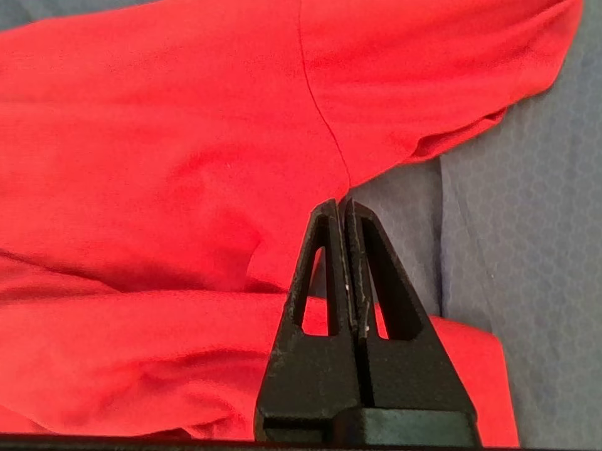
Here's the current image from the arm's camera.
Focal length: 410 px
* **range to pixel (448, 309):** 213 mm
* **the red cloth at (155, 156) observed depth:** 213 mm
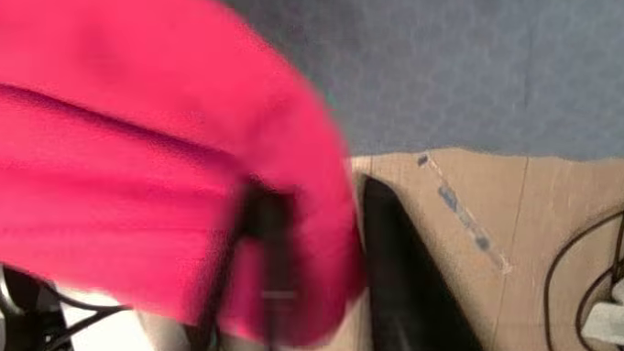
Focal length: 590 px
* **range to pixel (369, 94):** 164 mm
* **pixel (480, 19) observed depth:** 148 mm
